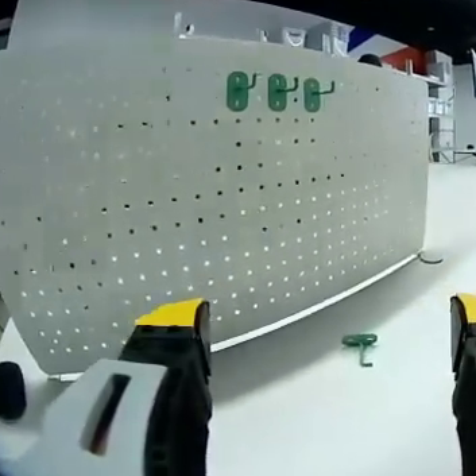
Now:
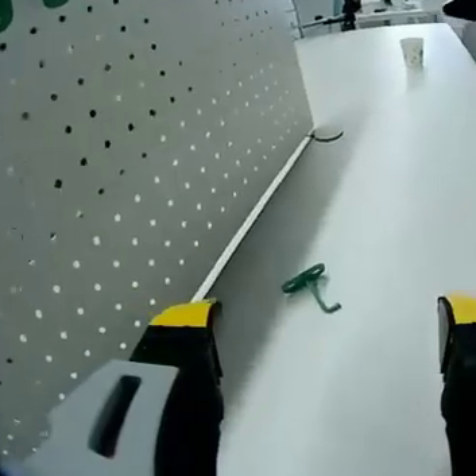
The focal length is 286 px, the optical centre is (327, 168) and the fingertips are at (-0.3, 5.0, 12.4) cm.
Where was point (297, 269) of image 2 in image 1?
[357, 332]
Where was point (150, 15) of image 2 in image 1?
[331, 136]
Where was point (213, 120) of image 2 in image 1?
[349, 218]
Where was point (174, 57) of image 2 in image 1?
[339, 168]
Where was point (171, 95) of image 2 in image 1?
[327, 192]
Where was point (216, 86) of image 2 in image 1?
[359, 196]
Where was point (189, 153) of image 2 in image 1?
[325, 232]
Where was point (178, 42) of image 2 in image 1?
[344, 159]
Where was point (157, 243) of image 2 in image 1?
[263, 280]
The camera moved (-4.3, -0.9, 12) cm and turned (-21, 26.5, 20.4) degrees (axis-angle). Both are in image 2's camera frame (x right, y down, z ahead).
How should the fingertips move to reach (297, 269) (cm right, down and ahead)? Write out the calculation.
Match in image 1: (357, 332)
Lens distortion: too large to triangulate
Depth ~ 26.9 cm
Right of the camera ~ -3.0 cm
Down from the camera ~ 10.0 cm
From the fingertips = (right, down, depth) - fingertips = (-3.0, 10.0, 26.9) - (-0.3, 5.0, 12.4) = (-2.7, 5.0, 14.5) cm
Between the fingers? no
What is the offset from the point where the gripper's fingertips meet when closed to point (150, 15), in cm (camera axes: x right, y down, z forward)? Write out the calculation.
Match in image 1: (331, 136)
Lens distortion: too large to triangulate
Depth ~ 18.4 cm
Right of the camera ~ -15.2 cm
Down from the camera ~ -13.2 cm
From the fingertips = (right, down, depth) - fingertips = (-15.2, -13.2, 18.4) - (-0.3, 5.0, 12.4) = (-14.9, -18.2, 6.0) cm
Between the fingers? no
